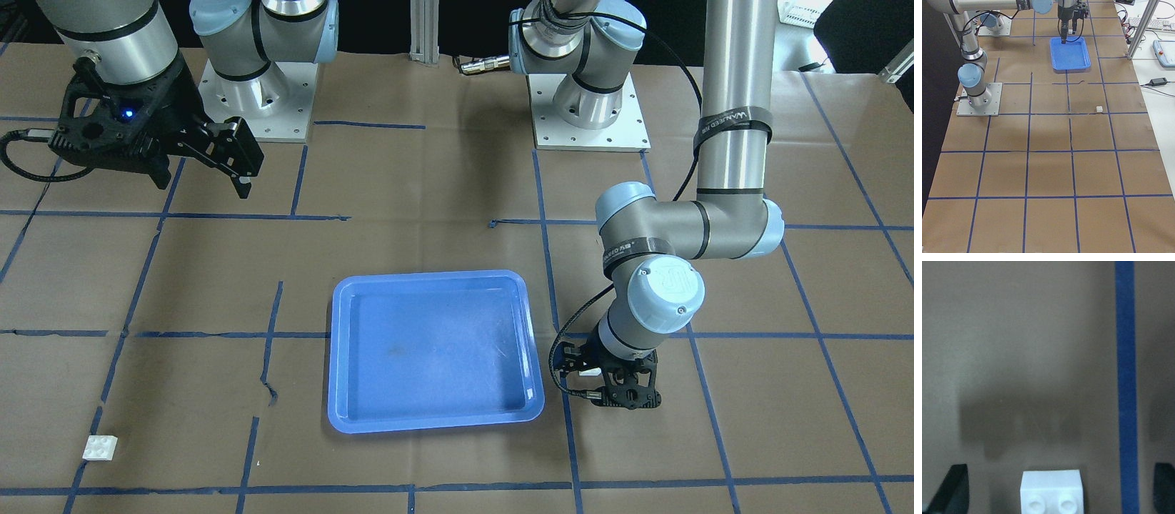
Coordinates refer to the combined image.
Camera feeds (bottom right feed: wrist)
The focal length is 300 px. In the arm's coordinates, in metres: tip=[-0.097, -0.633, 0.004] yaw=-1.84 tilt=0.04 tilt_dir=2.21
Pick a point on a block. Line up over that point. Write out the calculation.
Block: pixel (1051, 490)
Spot straight below the gripper: (1062, 460)
Gap right in the picture ≈ -0.006 m
Gap up in the picture ≈ -0.008 m
Picture right, in the arm's axes = (cos(yaw), sin(yaw)) = (cos(-1.84), sin(-1.84)) = (-0.266, -0.964)
Picture up, in the arm's axes = (-sin(yaw), cos(yaw)) = (0.964, -0.266)
Move = gap right × picture right + gap up × picture up = -0.006 × (-0.266, -0.964) + (-0.008) × (0.964, -0.266) = (-0.006, 0.008) m
Goal = tip + move = (-0.097, -0.633) + (-0.006, 0.008) = (-0.103, -0.625) m
Length of the move = √((-0.006)² + 0.008²) = 0.010 m
Lined up before the move (within 0.02 m)? 0.010 < 0.02, so yes
